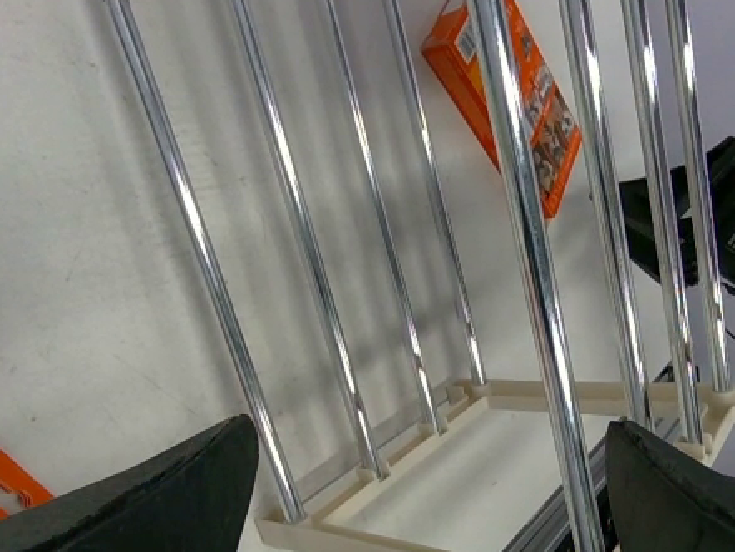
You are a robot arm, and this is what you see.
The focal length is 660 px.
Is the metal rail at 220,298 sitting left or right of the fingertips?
Left, I think.

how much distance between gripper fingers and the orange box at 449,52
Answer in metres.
Approximately 0.36 m.

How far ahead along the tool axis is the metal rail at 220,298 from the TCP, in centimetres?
Close to 13 cm.

